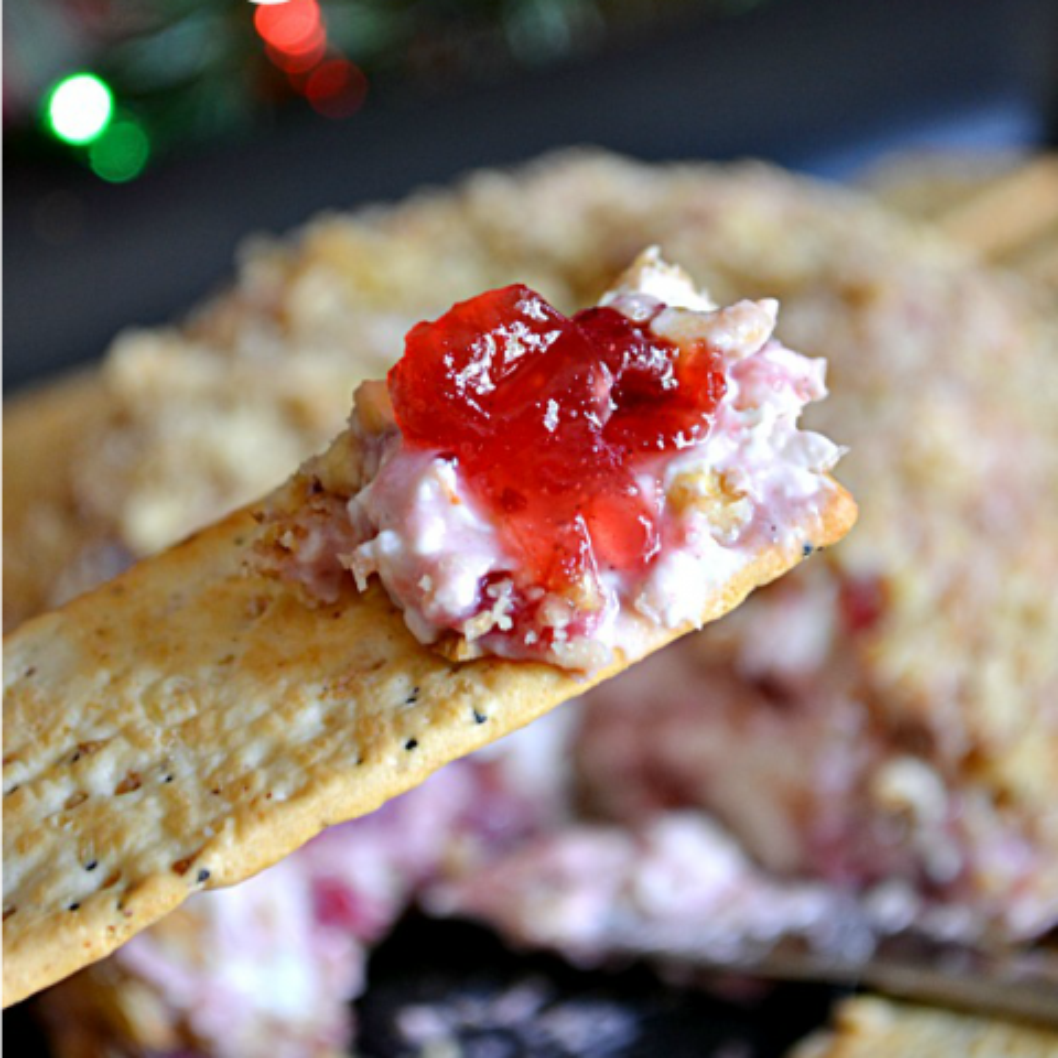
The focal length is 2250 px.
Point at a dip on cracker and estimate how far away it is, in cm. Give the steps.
Location: (569, 470)
Edges: (270, 558), (825, 391)
Apparent span = sqrt((825 - 270)^2 + (558 - 391)^2) = 580 px
Physical span ≈ 3.7 cm
Distance from the camera = focal length * physical span / apparent span = 2250 * 3.7 / 580 = 14.4 cm
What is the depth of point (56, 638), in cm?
15.8
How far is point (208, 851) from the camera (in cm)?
13.8
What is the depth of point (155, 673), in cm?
15.2
